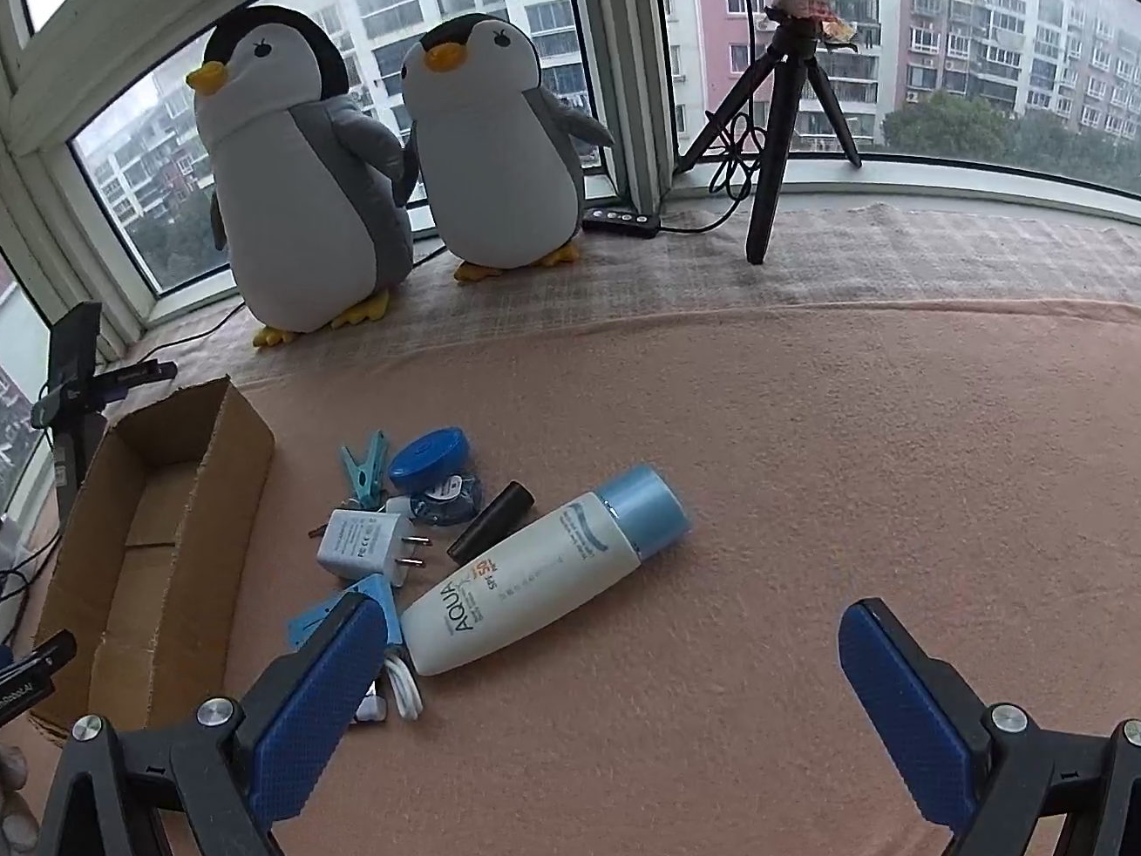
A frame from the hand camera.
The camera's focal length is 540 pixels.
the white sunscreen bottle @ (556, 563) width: 1.7 inches.
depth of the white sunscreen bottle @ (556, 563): 8.9 inches.
